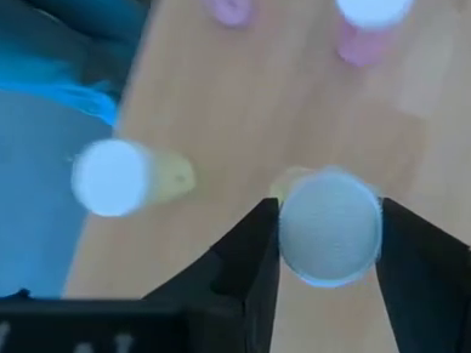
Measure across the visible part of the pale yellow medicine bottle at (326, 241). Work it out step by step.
Actual size ≈ 2.7 cm
Edge pixels: (324, 168), (328, 286)
Size in the image = √((328 − 324)² + (286 − 168)²) = 118 px
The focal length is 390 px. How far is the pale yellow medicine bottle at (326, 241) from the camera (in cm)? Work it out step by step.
Depth = focal length × actual size ÷ size in the image = 390 × 2.7 ÷ 118 = 8.9 cm
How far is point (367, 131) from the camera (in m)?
0.19
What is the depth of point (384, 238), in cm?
8.8
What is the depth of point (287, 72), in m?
0.19
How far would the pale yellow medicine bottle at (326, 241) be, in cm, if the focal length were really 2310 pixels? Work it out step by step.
Depth = focal length × actual size ÷ size in the image = 2310 × 2.7 ÷ 118 = 52.9 cm
